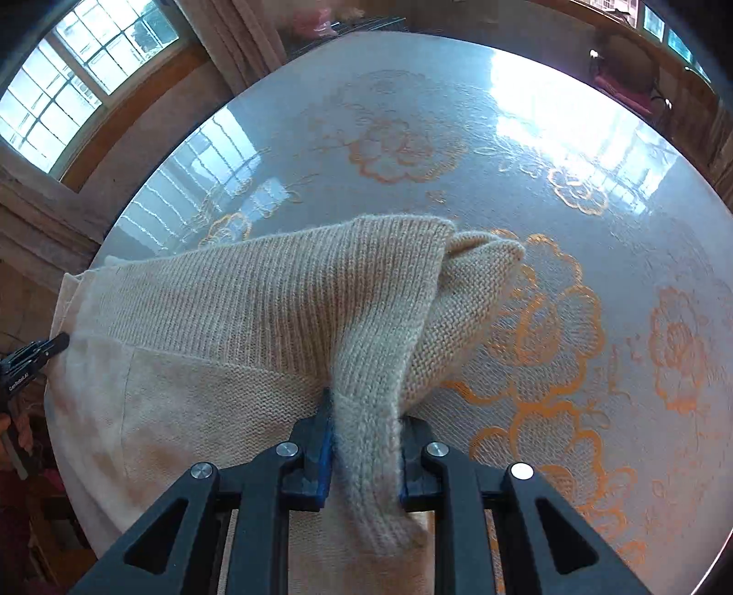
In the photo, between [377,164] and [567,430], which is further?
[377,164]

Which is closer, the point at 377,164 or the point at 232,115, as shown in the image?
the point at 377,164

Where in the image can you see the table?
(596, 206)

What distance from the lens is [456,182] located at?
0.562 feet

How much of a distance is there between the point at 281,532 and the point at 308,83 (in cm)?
43.5

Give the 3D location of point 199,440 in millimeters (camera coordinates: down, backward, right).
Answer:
(67, -127, -90)

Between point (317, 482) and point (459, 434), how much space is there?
0.275 ft

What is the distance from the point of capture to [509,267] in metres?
0.10

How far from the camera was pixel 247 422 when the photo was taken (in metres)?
0.13

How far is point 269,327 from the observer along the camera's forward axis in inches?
5.20

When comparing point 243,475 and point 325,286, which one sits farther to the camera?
point 325,286

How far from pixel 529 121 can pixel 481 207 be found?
5.40 inches

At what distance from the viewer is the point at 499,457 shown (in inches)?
4.60

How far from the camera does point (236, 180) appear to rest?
22.9 centimetres

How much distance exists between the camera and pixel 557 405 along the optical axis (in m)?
0.12

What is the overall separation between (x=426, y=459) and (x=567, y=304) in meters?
0.12

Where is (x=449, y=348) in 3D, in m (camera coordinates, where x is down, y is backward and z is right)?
(0.011, -0.100, 0.033)

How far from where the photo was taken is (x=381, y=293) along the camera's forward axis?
112 mm
